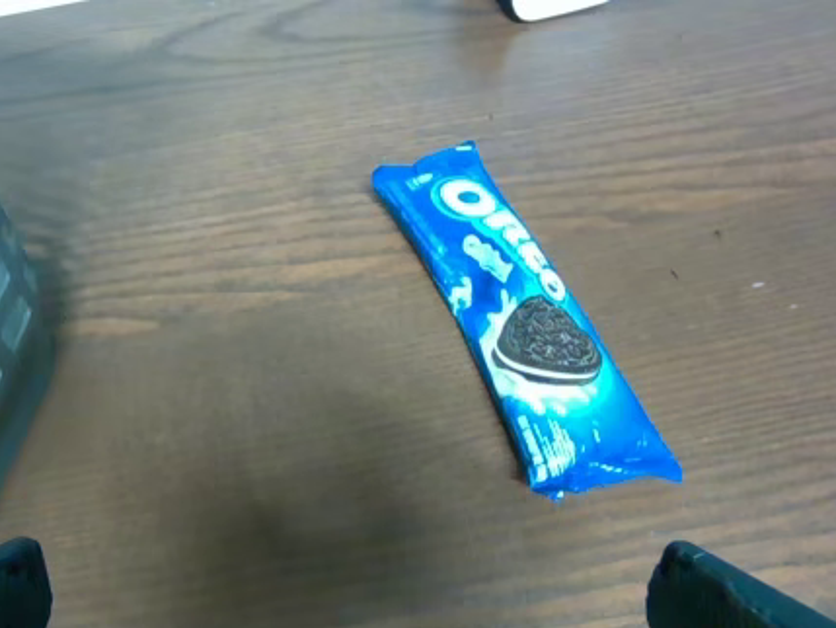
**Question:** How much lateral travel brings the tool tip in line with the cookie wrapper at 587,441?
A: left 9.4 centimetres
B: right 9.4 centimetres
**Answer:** B

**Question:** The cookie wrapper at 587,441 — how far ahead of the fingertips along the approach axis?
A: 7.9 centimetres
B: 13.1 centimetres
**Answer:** B

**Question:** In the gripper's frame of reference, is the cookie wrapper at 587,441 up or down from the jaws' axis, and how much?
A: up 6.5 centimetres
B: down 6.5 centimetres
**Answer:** B

